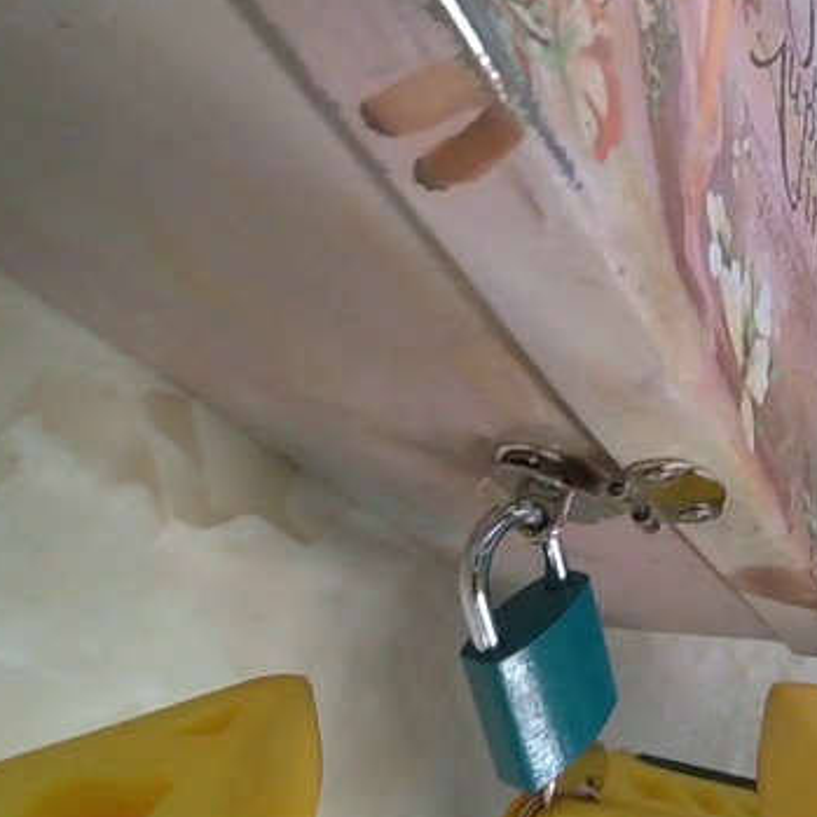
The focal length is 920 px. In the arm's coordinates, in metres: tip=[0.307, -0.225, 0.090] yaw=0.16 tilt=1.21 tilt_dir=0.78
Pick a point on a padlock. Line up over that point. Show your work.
Padlock: at (534, 654)
Where the gripper would land: (44, 665)
Gap right in the image ≈ 0.035 m
Gap up in the image ≈ 0.001 m
Image right, in the arm's axes = (cos(yaw), sin(yaw)) = (cos(0.16), sin(0.16)) = (0.987, 0.159)
Image up, in the arm's axes = (-sin(yaw), cos(yaw)) = (-0.159, 0.987)
Move = gap right × image right + gap up × image up = 0.035 × (0.987, 0.159) + 0.001 × (-0.159, 0.987) = (0.034, 0.007) m
New position = tip + move = (0.307, -0.225) + (0.034, 0.007) = (0.341, -0.218) m
Length of the move = √(0.034² + 0.007²) = 0.035 m
Lined up to begin with (within 0.02 m)? 0.035 ≥ 0.02, so no
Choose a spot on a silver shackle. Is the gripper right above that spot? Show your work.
Silver shackle: at (530, 518)
Where the gripper would land: (44, 665)
Gap right in the image ≈ 0.037 m
Gap up in the image ≈ 0.020 m
Image right, in the arm's axes = (cos(yaw), sin(yaw)) = (cos(0.16), sin(0.16)) = (0.987, 0.159)
Image up, in the arm's axes = (-sin(yaw), cos(yaw)) = (-0.159, 0.987)
Move = gap right × image right + gap up × image up = 0.037 × (0.987, 0.159) + 0.020 × (-0.159, 0.987) = (0.033, 0.026) m
New position = tip + move = (0.307, -0.225) + (0.033, 0.026) = (0.340, -0.199) m
Length of the move = √(0.033² + 0.026²) = 0.042 m
Lined up (within 0.02 m)? 0.042 ≥ 0.02, so no
